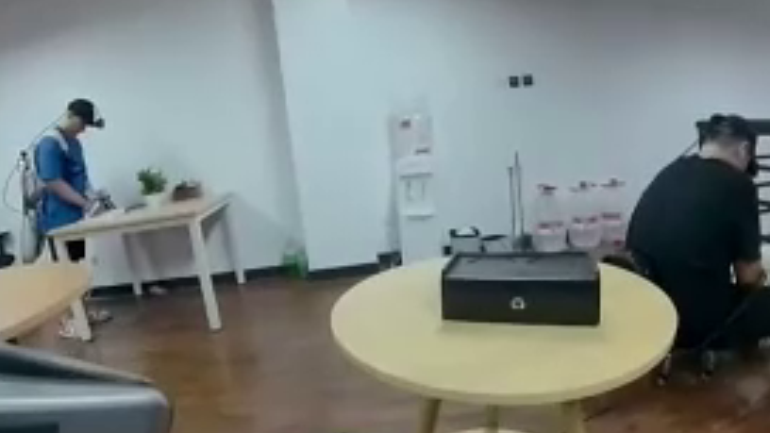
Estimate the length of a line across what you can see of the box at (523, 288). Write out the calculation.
Real size ~ 23.6 cm
Edges: (440, 288), (598, 288)
Apparent size = 598 - 440 = 158 px
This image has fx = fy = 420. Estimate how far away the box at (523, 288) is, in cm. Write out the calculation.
Distance = focal length * real size / apparent size = 420 * 23.6 / 158 = 62.7 cm
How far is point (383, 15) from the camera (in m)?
3.018
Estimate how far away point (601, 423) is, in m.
1.272
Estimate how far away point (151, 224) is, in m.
2.326
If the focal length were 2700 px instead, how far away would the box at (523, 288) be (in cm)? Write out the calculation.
Distance = focal length * real size / apparent size = 2700 * 23.6 / 158 = 403.3 cm
